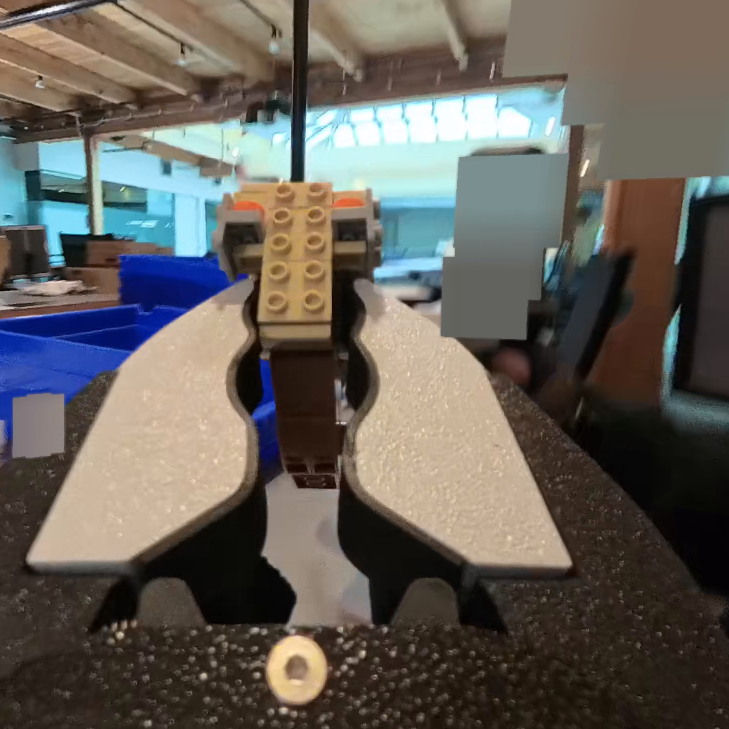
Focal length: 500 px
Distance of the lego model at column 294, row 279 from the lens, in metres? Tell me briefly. 0.110 meters or so.
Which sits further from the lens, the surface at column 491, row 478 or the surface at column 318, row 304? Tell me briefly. The surface at column 318, row 304, I'd say.
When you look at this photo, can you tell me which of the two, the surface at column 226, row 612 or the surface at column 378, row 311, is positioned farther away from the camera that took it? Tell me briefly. The surface at column 226, row 612.
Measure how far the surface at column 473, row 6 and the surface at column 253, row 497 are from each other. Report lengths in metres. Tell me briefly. The distance is about 5.922 meters.
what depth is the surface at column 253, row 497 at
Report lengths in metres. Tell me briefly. About 0.073 meters.
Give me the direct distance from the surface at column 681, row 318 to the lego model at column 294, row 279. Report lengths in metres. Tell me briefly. It comes to 0.870 meters.
